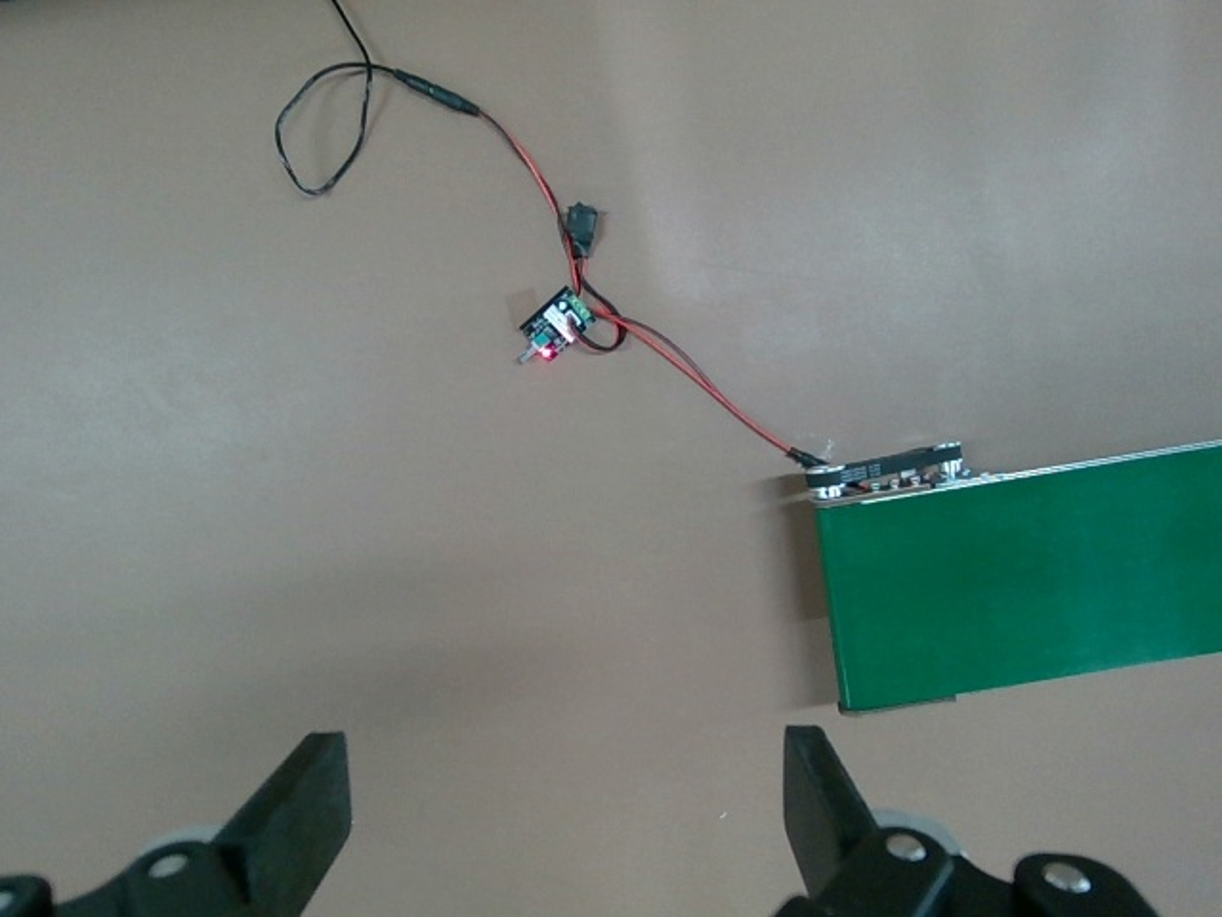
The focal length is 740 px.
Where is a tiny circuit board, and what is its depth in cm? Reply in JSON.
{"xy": [562, 316], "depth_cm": 56.0}
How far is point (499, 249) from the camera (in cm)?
56.5
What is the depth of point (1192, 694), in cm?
59.6
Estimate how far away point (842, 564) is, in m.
0.519
